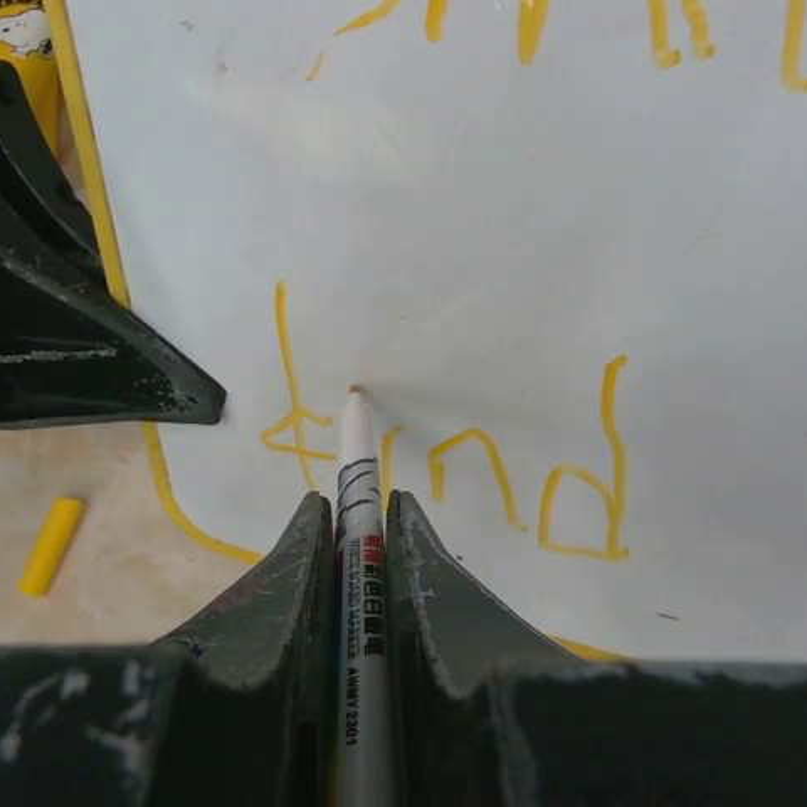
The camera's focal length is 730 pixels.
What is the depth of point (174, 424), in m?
0.240
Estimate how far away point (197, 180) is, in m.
0.186
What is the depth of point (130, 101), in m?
0.180
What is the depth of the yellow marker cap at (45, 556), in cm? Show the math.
Actual size ≈ 4.2 cm
Edge pixels: (30, 594), (71, 498)
Size in the image = √((71 - 30)² + (594 - 498)²) = 104 px
Depth = focal length · actual size / size in the image = 730 · 4.2 / 104 = 29.5 cm
